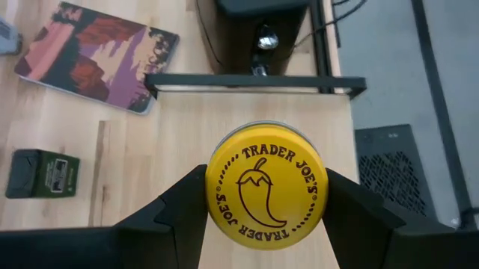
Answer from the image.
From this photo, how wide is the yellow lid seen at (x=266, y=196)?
Around 45 mm across.
